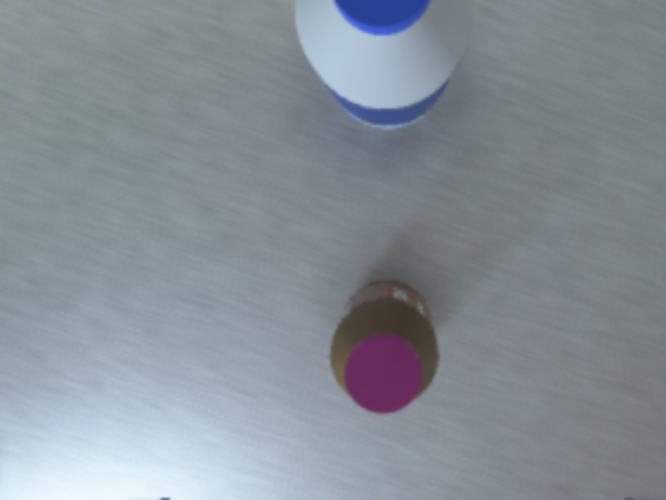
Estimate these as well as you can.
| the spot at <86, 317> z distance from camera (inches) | 17 |
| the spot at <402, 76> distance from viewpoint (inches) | 11 |
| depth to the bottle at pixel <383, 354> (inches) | 12 |
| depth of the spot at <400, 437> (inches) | 17 |
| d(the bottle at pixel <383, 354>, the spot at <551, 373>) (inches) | 6 |
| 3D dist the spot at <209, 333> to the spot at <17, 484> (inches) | 6 |
